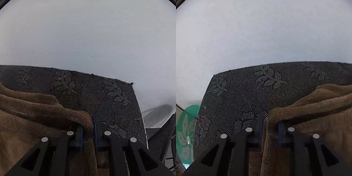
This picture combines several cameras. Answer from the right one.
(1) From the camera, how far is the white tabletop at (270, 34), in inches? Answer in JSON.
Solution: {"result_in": 8.6}
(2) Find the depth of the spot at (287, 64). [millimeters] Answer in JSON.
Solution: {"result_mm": 255}
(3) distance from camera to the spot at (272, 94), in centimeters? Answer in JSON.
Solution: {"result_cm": 18.4}
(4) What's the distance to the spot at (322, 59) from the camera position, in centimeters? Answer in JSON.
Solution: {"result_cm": 26.1}
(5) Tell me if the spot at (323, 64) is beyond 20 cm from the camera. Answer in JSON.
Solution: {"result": true}
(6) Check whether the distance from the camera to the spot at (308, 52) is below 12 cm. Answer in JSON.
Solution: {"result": false}
